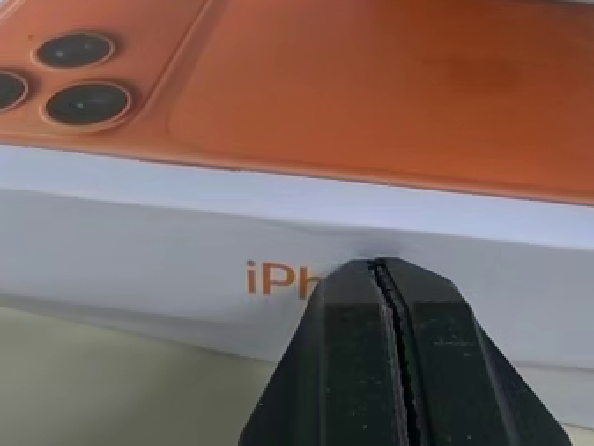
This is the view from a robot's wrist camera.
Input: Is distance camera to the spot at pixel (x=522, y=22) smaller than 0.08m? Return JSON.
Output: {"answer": false}
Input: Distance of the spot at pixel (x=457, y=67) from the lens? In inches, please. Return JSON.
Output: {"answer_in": 5.0}
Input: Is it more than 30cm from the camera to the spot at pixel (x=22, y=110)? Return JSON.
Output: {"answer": false}
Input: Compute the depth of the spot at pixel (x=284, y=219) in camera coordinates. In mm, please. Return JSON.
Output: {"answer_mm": 97}
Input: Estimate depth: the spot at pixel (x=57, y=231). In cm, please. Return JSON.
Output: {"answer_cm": 11.0}
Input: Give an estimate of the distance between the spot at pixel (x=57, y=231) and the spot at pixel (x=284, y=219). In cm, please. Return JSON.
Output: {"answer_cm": 3.8}
